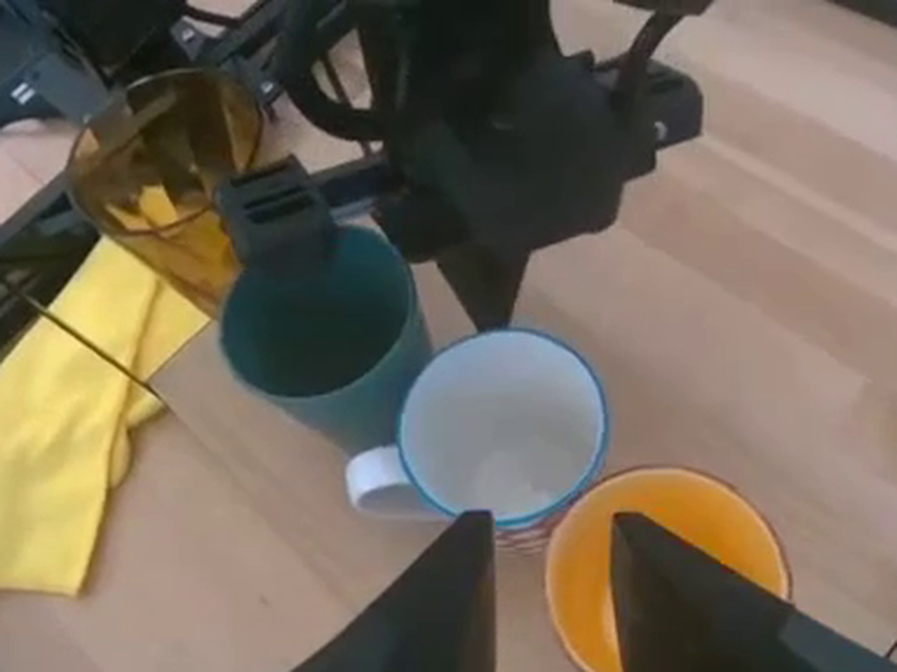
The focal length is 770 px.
| the white mug at 503,431 - width | 3.1 in |
| the orange mug at 691,504 camera depth | 11.3 in |
| est. distance the white mug at 503,431 to the orange mug at 691,504 | 3.1 in |
| depth to the dark green cup | 14.7 in |
